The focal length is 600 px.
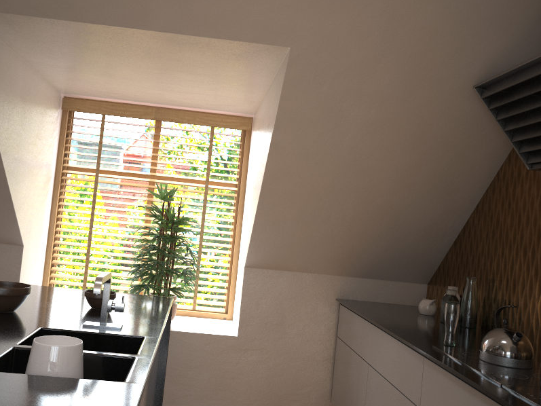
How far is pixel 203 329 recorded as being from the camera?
412 cm

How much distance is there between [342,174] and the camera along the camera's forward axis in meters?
3.36

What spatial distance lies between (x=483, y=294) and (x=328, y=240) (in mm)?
950

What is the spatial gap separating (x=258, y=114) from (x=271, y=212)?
0.85 m

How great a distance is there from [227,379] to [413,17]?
2.57 m

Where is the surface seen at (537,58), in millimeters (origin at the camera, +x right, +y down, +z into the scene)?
(1024, -558, 2352)

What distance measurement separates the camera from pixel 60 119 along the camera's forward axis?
4450 millimetres

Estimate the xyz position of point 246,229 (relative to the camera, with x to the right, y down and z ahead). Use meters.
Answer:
(-0.17, 0.19, 4.21)

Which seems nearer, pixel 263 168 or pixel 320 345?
pixel 263 168

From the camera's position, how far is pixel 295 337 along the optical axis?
13.3ft

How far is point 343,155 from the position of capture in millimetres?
3242

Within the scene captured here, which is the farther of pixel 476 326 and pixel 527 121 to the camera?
pixel 476 326

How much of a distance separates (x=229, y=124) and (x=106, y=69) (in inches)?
49.9

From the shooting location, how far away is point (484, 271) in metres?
3.38

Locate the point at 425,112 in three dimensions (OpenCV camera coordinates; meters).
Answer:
(0.77, -0.45, 3.02)

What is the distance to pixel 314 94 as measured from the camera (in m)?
2.93

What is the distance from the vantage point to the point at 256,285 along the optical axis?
13.2ft

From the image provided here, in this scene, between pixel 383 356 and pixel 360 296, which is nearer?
pixel 383 356

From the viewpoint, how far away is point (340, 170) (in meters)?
3.33

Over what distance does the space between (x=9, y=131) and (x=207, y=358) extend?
1.89m

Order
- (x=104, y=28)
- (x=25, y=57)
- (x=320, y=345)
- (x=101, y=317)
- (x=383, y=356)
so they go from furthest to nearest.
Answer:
(x=320, y=345) → (x=25, y=57) → (x=383, y=356) → (x=104, y=28) → (x=101, y=317)

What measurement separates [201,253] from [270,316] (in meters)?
0.90

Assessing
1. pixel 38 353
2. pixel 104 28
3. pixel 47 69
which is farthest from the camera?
pixel 47 69
